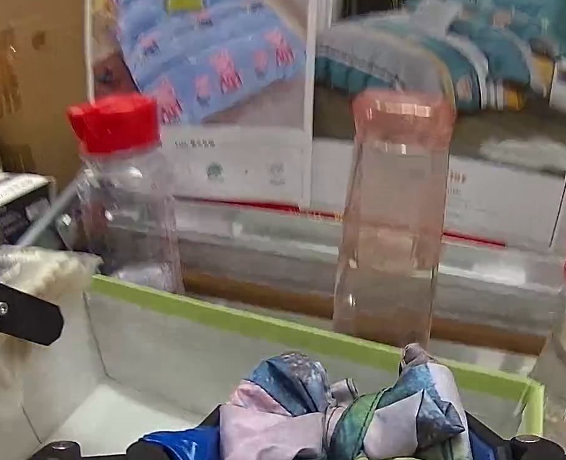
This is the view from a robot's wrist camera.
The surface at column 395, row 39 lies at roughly 30.3 centimetres from the camera.
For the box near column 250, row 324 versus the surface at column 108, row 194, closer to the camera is the box near column 250, row 324.
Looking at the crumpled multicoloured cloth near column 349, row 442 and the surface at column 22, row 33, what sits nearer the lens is the crumpled multicoloured cloth near column 349, row 442.
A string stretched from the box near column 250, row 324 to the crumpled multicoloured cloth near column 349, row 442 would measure 13.3 centimetres.
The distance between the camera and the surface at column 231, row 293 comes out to 35.7 centimetres.
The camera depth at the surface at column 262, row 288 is 34.6 centimetres.
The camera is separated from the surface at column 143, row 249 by 30.1 centimetres.
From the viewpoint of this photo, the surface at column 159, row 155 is 30.2 centimetres away.
